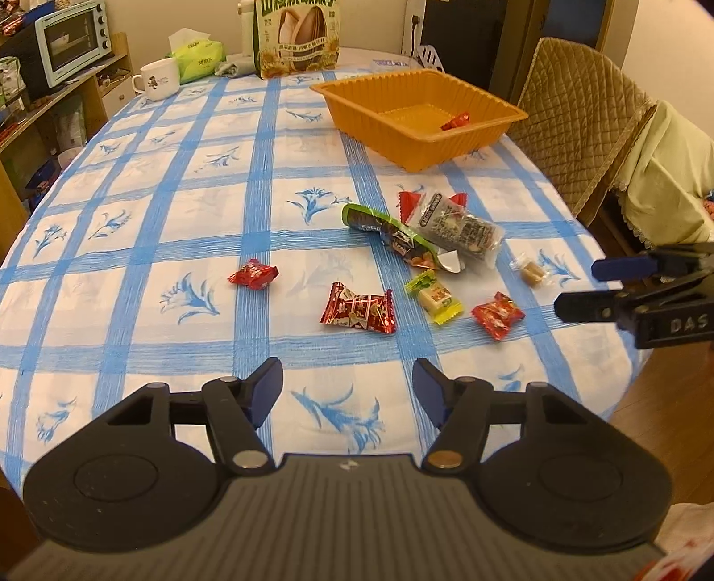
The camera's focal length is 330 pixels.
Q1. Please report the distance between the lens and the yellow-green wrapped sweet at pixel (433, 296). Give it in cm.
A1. approximately 26.1 centimetres

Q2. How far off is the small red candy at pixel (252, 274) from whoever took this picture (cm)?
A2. approximately 25.7 centimetres

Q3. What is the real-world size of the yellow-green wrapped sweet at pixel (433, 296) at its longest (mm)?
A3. approximately 46 millimetres

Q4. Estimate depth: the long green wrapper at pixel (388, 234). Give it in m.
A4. approximately 0.290 metres

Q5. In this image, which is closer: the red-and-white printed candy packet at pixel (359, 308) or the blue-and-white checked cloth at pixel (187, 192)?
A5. the red-and-white printed candy packet

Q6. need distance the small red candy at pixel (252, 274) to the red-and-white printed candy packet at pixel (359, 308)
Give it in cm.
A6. approximately 8.9 centimetres

